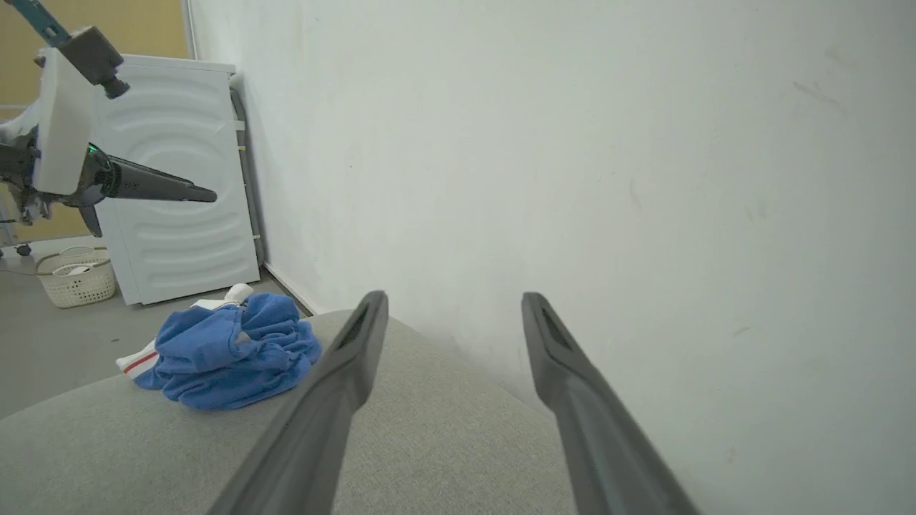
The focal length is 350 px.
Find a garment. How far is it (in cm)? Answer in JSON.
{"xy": [228, 353], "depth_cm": 30.8}
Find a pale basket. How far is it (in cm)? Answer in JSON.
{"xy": [76, 276], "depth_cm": 127.5}
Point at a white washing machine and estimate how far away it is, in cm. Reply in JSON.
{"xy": [187, 246], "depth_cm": 135.5}
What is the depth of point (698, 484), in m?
0.345
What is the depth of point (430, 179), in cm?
59.4
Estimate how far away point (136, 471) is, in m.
0.274
